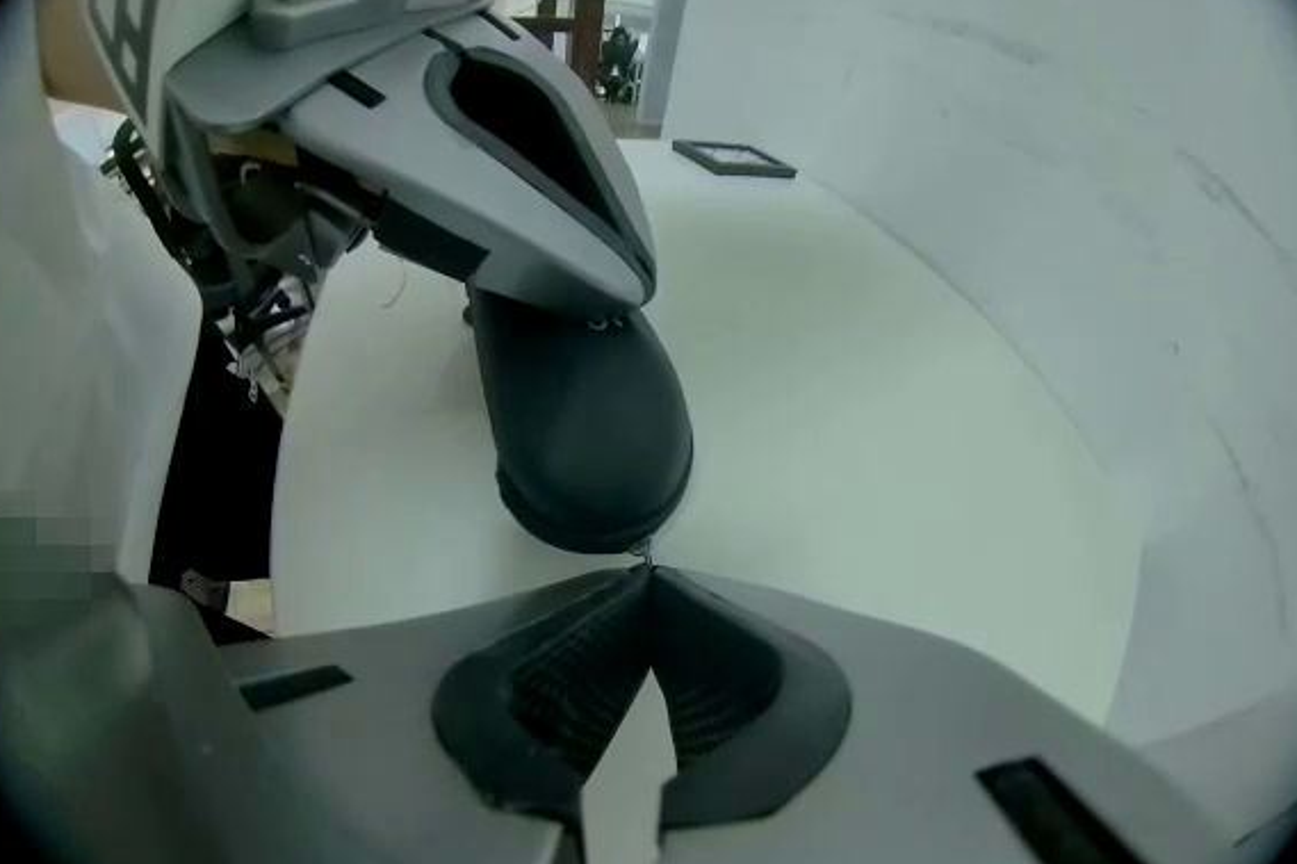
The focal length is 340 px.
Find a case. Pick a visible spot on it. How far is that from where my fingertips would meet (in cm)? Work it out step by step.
Where the fingertips would meet: at (637, 563), depth ≈ 10.7 cm
Case: at (593, 432), depth ≈ 9.7 cm
Ahead = object depth - fingertip depth = 9.7 - 10.7 = -1.0 cm
Right of the fingertips ≈ -1.1 cm
Down from the fingertips ≈ -4.4 cm
Distance = sqrt(ahead^2 + right^2 + down^2) = sqrt((-1.0)^2 + (-1.1)^2 + (-4.4)^2) = 4.6 cm
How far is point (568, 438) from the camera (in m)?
0.096
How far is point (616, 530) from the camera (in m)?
0.097
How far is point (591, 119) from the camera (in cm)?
9.3
